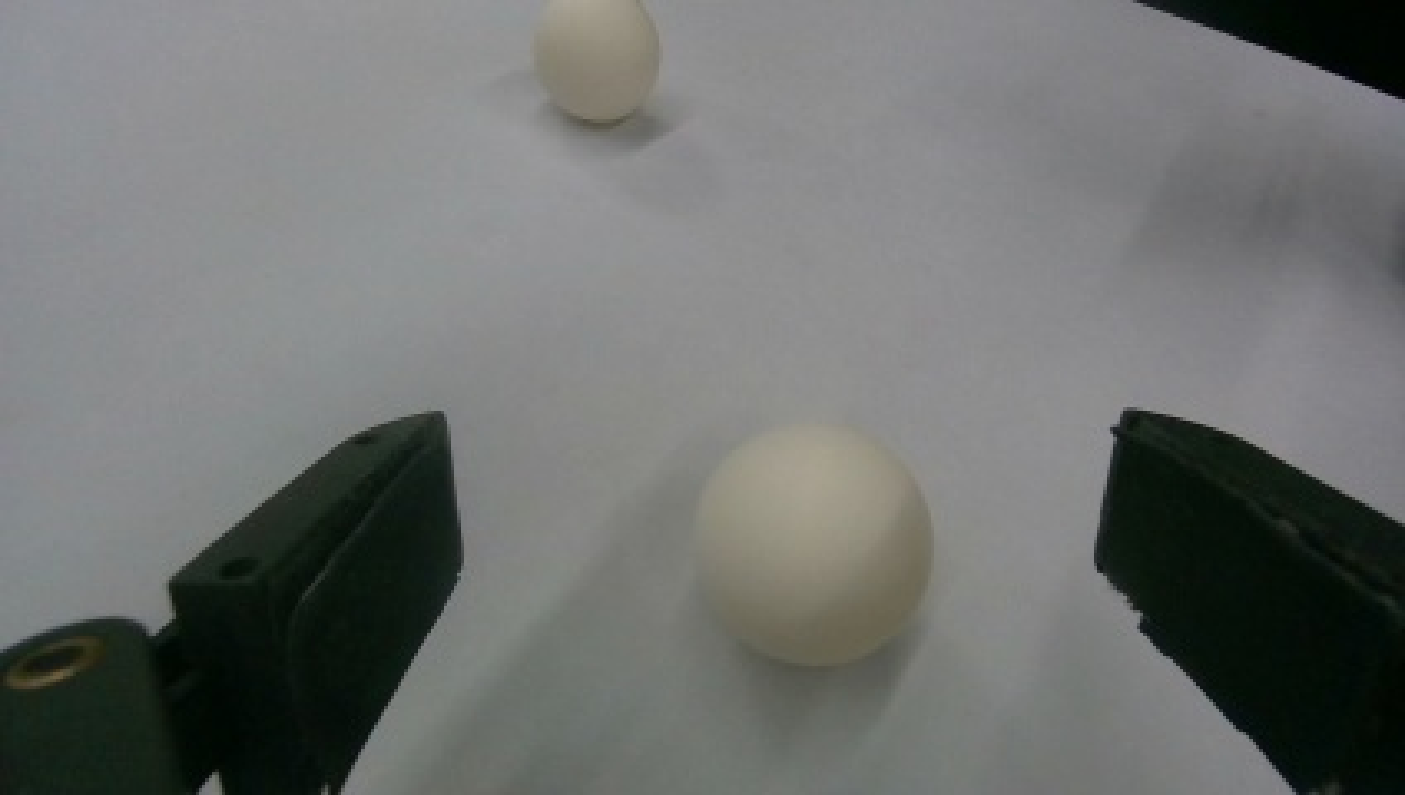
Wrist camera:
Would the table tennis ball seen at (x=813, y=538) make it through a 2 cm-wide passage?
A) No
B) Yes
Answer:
A) No
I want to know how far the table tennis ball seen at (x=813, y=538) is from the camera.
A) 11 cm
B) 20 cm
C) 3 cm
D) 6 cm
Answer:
A) 11 cm
